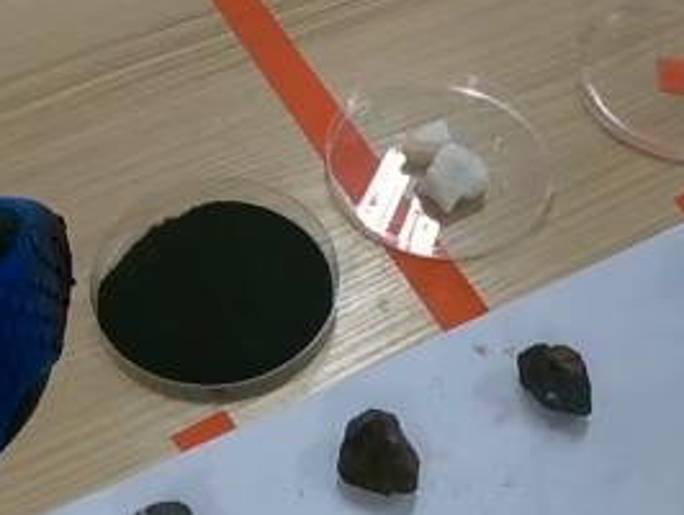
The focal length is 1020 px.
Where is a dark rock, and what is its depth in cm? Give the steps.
Pixel: (379, 462)
Edge pixels: (378, 410), (378, 493)
Apparent size = 493 - 410 = 83 px
Real size ≈ 2.6 cm
Depth = focal length · real size / apparent size = 1020 · 2.6 / 83 = 32.0 cm
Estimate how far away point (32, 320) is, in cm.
10.6
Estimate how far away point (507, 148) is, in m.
0.419
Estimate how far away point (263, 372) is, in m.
0.348
